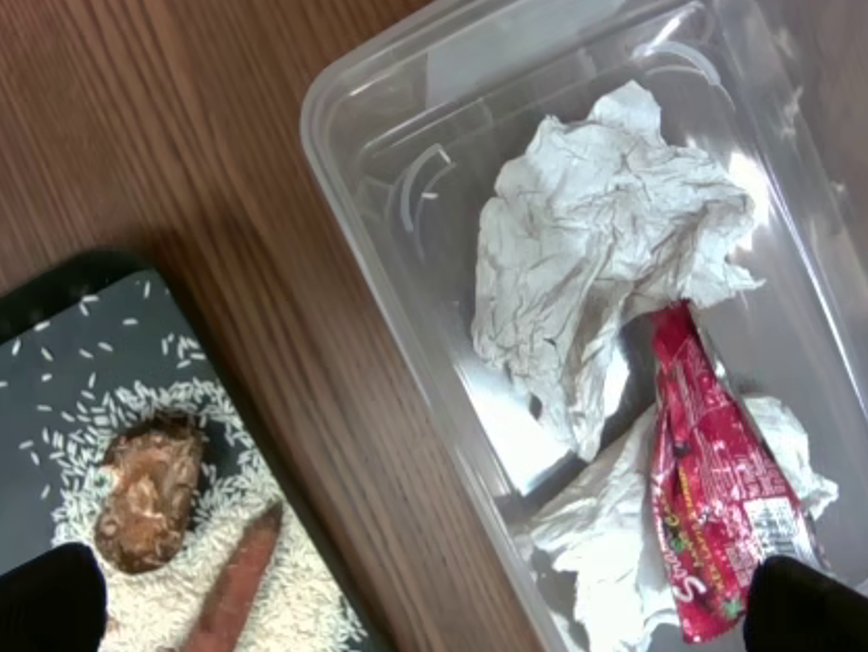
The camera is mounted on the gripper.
* **the red wrapper observed depth:** 27.2 centimetres
* **gripper lateral delta to the red wrapper:** 12.2 centimetres right
